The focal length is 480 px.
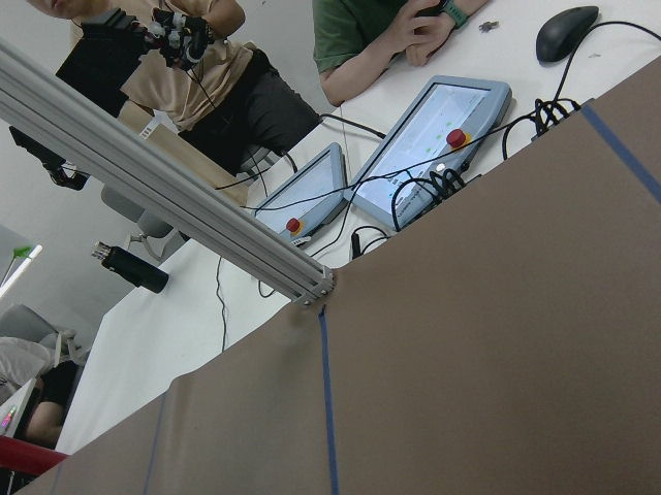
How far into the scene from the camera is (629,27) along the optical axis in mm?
683

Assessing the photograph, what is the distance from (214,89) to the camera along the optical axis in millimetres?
1555

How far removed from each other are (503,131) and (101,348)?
1.415 meters

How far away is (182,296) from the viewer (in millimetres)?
1331

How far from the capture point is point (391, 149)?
35.36 inches

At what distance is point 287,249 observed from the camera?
62.1 cm

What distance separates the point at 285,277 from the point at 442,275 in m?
0.212

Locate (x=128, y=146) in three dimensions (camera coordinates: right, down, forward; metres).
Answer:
(-0.211, -0.103, 0.496)

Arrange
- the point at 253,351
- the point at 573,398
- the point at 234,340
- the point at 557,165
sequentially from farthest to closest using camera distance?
the point at 234,340 → the point at 253,351 → the point at 557,165 → the point at 573,398

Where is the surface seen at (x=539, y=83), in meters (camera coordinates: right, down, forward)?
(0.328, -0.258, 0.753)

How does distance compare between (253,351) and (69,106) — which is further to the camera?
(253,351)

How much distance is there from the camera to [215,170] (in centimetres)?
132.6

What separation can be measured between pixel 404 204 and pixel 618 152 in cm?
35.2

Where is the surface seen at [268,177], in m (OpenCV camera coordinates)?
(-0.176, -0.189, 1.322)

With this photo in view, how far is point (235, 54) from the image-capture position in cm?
160.0

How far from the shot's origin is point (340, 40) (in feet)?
3.838

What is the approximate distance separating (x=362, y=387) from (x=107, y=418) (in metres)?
0.988

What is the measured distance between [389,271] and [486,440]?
249 millimetres

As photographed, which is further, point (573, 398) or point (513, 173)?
point (513, 173)

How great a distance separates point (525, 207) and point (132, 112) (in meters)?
1.013

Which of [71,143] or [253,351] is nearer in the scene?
[71,143]

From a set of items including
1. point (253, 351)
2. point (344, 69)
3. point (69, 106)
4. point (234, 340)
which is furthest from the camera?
point (344, 69)

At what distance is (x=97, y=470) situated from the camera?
0.900 metres
